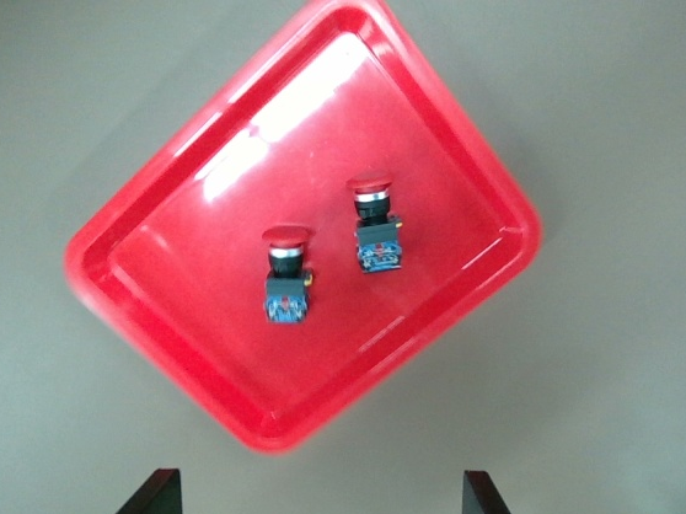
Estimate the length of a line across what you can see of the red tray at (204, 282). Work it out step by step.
Physical size ≈ 32.9 cm
Edge pixels: (167, 375), (454, 99)
Apparent size = √((454 - 167)² + (375 - 99)²) = 398 px
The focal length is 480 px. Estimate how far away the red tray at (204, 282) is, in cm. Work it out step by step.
Depth = focal length · physical size / apparent size = 480 · 32.9 / 398 = 39.7 cm
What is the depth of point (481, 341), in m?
0.448
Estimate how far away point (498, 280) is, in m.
0.400
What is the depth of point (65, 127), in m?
0.379
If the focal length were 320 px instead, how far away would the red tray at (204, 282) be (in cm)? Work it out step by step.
Depth = focal length · physical size / apparent size = 320 · 32.9 / 398 = 26.5 cm
